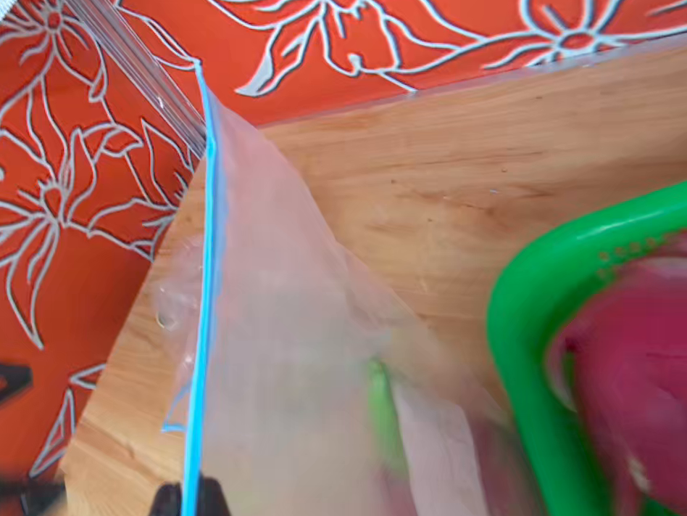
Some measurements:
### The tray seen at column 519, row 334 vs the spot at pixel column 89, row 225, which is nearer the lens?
The tray seen at column 519, row 334.

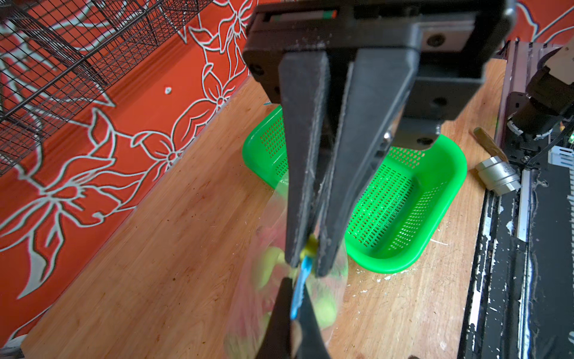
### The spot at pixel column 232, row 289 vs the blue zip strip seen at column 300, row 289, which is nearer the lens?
The blue zip strip seen at column 300, row 289.

